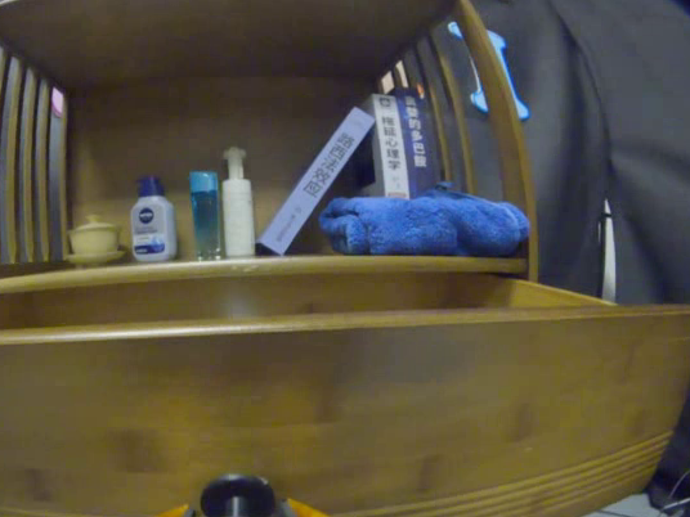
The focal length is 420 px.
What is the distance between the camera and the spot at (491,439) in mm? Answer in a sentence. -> The estimated depth of the spot at (491,439) from the camera is 153 mm.
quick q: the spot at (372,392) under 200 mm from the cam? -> yes
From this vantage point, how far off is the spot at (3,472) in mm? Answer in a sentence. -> The image puts the spot at (3,472) at a depth of 98 mm.
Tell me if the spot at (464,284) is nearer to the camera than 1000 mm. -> yes
